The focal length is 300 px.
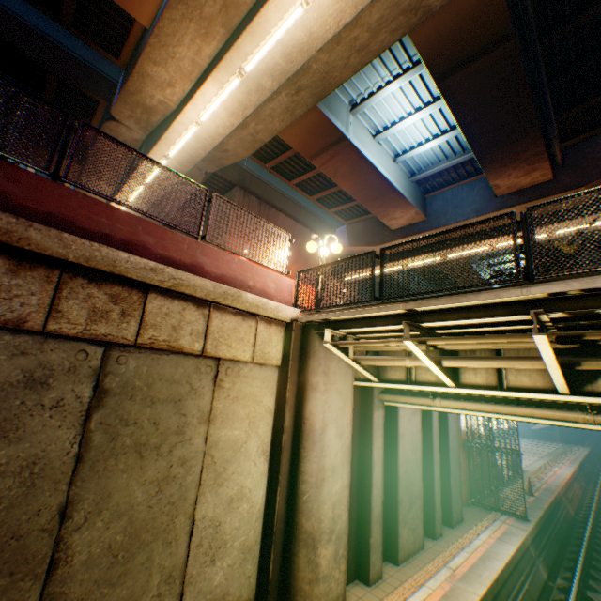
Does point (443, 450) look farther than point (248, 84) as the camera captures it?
Yes

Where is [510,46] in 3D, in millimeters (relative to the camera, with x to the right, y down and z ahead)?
(5773, -6987, 8266)

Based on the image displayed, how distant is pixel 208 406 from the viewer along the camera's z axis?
19.0ft

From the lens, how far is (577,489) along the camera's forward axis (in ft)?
70.9

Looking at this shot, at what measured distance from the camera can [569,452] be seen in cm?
3225

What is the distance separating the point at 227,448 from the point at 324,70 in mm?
9998

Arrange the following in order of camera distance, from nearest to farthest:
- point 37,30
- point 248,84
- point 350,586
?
point 350,586, point 248,84, point 37,30

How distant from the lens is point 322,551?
626cm

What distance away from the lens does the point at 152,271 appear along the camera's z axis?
5160mm

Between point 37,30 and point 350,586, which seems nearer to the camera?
point 350,586

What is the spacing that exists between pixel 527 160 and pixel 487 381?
10.8 metres

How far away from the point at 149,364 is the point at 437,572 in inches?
361

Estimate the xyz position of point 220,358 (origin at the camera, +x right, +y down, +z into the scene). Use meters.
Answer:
(-1.62, 1.17, 6.08)

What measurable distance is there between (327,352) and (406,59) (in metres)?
10.3

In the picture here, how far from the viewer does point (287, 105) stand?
967 centimetres

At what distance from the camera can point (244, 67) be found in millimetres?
7949

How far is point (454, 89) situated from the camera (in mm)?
9555

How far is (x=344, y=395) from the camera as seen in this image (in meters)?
7.43

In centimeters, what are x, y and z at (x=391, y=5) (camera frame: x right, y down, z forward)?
(209, -681, 693)

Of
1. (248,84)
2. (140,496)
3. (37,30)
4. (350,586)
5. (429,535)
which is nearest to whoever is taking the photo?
(140,496)

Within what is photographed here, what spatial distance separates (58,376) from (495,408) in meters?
8.09

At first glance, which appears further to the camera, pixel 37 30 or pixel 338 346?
pixel 37 30

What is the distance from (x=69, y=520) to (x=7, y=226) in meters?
4.05
